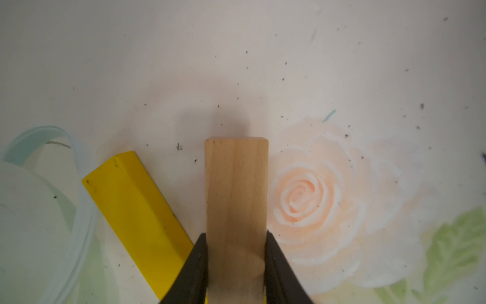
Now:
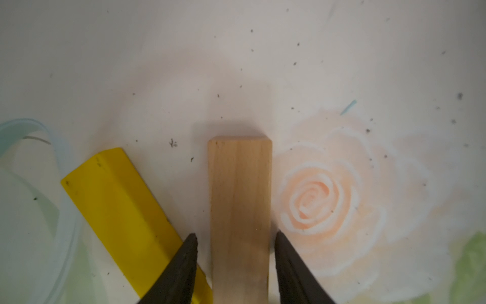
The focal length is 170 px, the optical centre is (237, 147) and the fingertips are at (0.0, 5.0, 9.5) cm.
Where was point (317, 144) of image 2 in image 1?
[304, 147]
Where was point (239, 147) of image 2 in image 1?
[236, 146]
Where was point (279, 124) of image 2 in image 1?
[271, 130]
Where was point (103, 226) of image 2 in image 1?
[119, 219]
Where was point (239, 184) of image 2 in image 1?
[236, 182]
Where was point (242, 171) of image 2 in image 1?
[239, 170]
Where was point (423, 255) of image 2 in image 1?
[398, 245]
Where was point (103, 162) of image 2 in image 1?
[119, 163]
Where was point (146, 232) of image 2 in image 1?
[156, 225]
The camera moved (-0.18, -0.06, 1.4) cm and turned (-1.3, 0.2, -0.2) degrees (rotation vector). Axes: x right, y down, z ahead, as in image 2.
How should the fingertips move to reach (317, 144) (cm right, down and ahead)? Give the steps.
Match in image 1: (304, 147)
Lens distortion: small
Without the rotation = (304, 147) rotated by (1.3, -0.2, 0.2) degrees = (303, 143)
Shift in x = 303 - 317 = -14 px
Pixels from centre = 303 - 237 = 66 px
Depth = (focal length · move right - pixels from centre · move ahead) / shift = (170 · (-0.18) - 66 · 1.4) / (-14) = (-30.6 - 92.4) / (-14) = -123 / (-14) = 8.8 cm
Right of the camera = (x - centre x) · depth / focal length = (317 - 237) · 8.8 / 170 = 4.1 cm
Down from the camera = (y - centre y) · depth / focal length = (144 - 147) · 8.8 / 170 = -0.2 cm
Offset = (right, down, depth) - fingertips = (4.1, -0.2, 8.8) - (0.0, 5.0, 9.5) = (4.1, -5.2, -0.7) cm
Between the fingers? no
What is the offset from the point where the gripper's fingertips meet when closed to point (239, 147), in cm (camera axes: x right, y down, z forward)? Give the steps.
Match in image 1: (236, 146)
Lens distortion: small
Without the rotation = (236, 146) rotated by (1.3, -0.2, 0.2) degrees = (235, 142)
Shift in y = 142 - 147 = -5 px, too small to triangulate
Depth by eye ≈ 7.8 cm
Right of the camera = (x - centre x) · depth / focal length = (239 - 237) · 7.8 / 170 = 0.1 cm
Down from the camera = (y - centre y) · depth / focal length = (147 - 147) · 7.8 / 170 = 0.0 cm
Offset = (right, down, depth) - fingertips = (0.1, 0.0, 7.8) - (0.0, 5.0, 9.5) = (0.1, -5.0, -1.7) cm
Between the fingers? no
